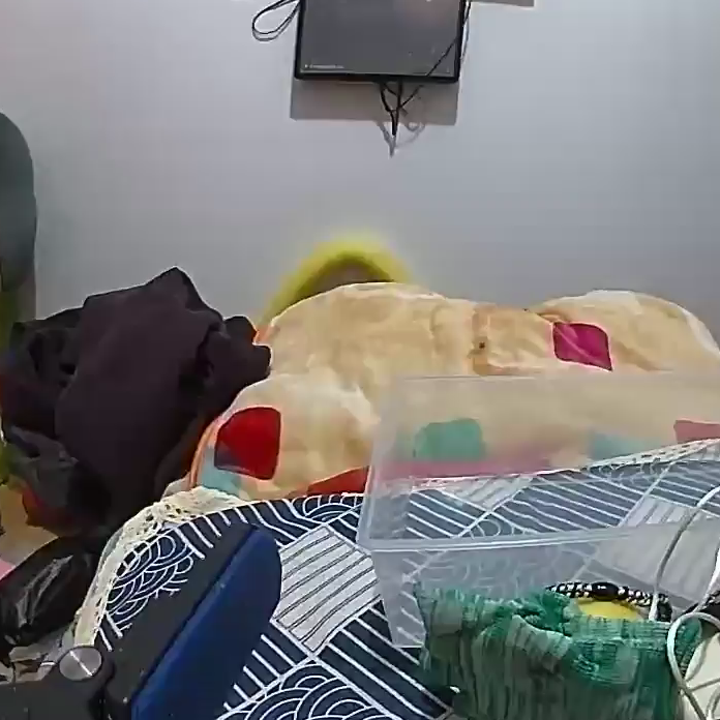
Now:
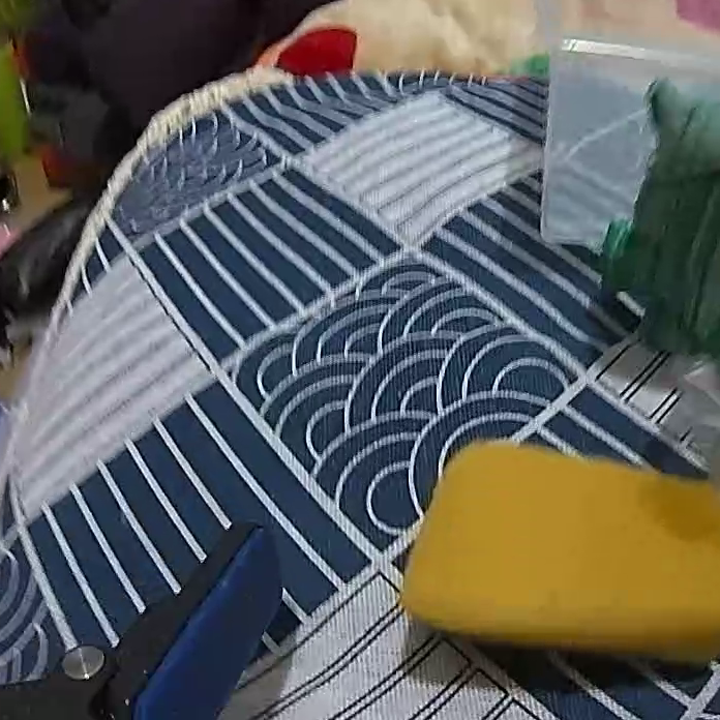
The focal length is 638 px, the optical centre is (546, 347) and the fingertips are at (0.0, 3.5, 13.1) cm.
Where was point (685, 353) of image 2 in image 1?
[481, 719]
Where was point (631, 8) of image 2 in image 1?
[491, 402]
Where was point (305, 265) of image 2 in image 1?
[246, 668]
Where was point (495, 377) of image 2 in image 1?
out of view
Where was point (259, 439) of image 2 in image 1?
out of view
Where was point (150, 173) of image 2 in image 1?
[131, 581]
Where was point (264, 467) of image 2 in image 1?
out of view
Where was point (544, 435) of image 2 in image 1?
out of view
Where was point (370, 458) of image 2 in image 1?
out of view
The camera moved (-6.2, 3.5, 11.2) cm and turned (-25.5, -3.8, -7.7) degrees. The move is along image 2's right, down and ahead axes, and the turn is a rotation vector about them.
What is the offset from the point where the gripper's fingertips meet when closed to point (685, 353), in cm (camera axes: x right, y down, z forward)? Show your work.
Match in image 1: (481, 719)
Lens distortion: too large to triangulate
Estimated depth ≈ 17.3 cm
Right of the camera = (x - centre x) * depth / focal length = (685 - 546) * 17.3 / 638 = 3.8 cm
Down from the camera = (y - centre y) * depth / focal length = (353 - 347) * 17.3 / 638 = 0.2 cm
Offset = (right, down, depth) - fingertips = (3.8, 0.2, 17.3) - (0.0, 3.5, 13.1) = (3.8, -3.3, 4.2) cm
If I closed now, would that point be between the fingertips? no
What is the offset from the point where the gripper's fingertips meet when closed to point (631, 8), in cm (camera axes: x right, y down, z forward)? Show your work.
Match in image 1: (491, 402)
Lens distortion: too large to triangulate
Estimated depth ≈ 27.8 cm
Right of the camera ≈ 4.1 cm
Down from the camera ≈ -16.6 cm
Offset = (right, down, depth) - fingertips = (4.1, -16.6, 27.8) - (0.0, 3.5, 13.1) = (4.1, -20.1, 14.7) cm
If I closed now, would that point be between the fingertips? no
